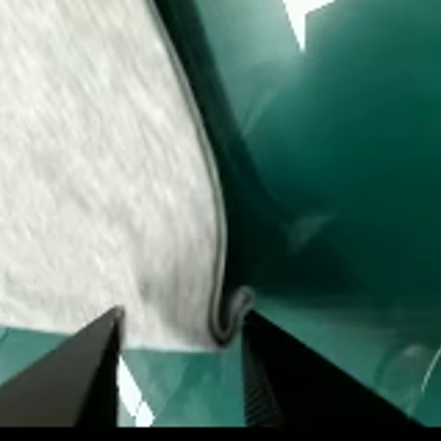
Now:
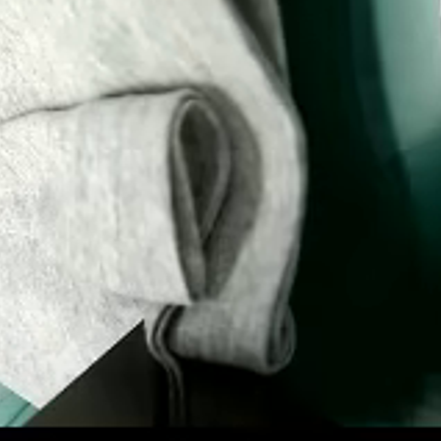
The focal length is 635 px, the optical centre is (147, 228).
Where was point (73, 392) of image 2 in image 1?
on the gripper
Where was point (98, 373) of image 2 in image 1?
on the gripper
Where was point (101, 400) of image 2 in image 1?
on the gripper
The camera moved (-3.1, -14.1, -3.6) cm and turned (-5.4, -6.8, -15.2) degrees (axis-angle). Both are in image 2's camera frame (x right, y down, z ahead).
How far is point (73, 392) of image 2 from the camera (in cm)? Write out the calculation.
In image 1: it moves with the camera, so can't triangulate
Depth ≈ 11.6 cm
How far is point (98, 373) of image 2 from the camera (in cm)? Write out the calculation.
In image 1: it moves with the camera, so can't triangulate
Depth ≈ 12.5 cm
